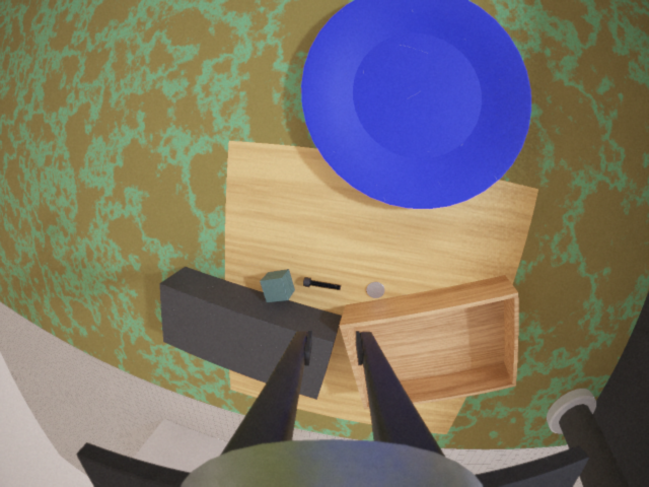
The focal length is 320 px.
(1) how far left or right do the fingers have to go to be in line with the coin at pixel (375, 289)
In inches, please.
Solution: right 2.0 in
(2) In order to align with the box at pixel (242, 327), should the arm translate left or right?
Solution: left
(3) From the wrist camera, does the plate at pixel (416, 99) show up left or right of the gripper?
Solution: right
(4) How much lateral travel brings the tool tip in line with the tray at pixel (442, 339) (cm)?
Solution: right 14.0 cm
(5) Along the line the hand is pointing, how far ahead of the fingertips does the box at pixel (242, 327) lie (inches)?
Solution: 7.9 in
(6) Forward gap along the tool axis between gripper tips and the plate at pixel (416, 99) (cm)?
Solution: 18.3 cm
